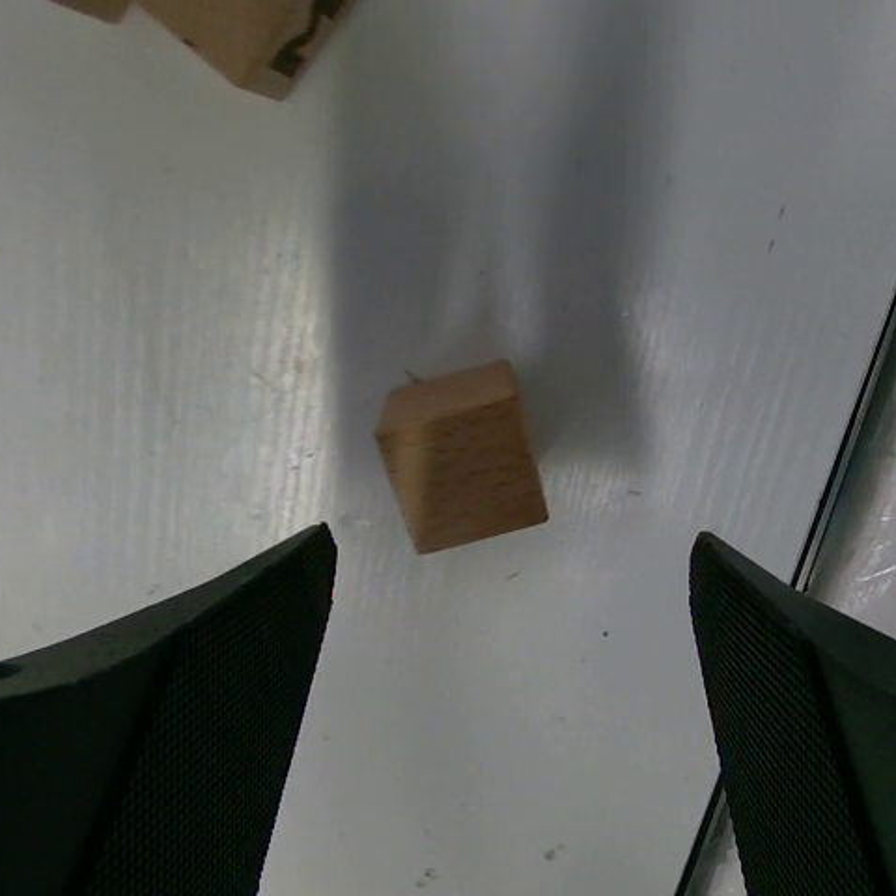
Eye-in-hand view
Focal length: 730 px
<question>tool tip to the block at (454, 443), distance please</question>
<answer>Roughly 2.2 centimeters</answer>
